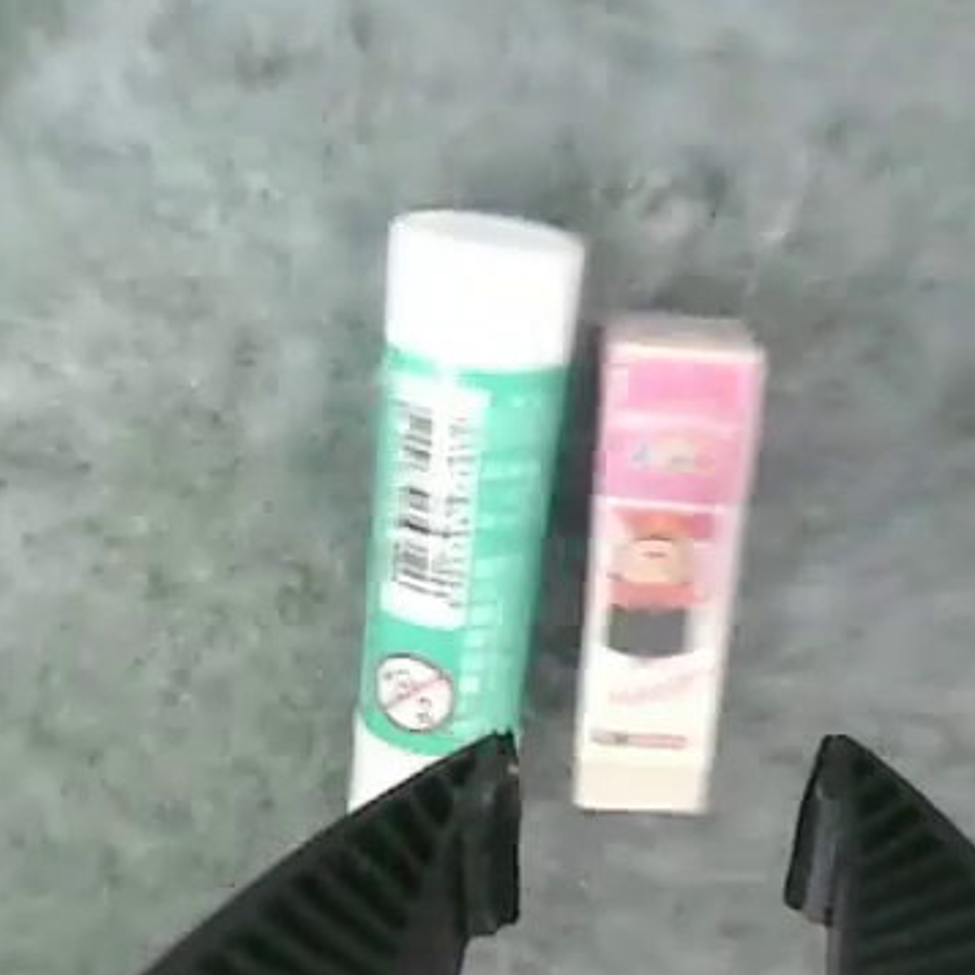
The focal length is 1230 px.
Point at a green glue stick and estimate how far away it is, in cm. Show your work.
Location: (462, 610)
Edges: (375, 505), (547, 516)
Apparent size = √((547 − 375)² + (516 − 505)²) = 172 px
True size ≈ 2.0 cm
Depth = focal length × true size / apparent size = 1230 × 2.0 / 172 = 14.3 cm
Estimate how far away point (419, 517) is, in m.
0.143
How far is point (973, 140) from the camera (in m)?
0.140
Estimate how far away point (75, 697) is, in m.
0.173
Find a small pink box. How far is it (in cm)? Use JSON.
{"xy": [662, 572], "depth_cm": 14.3}
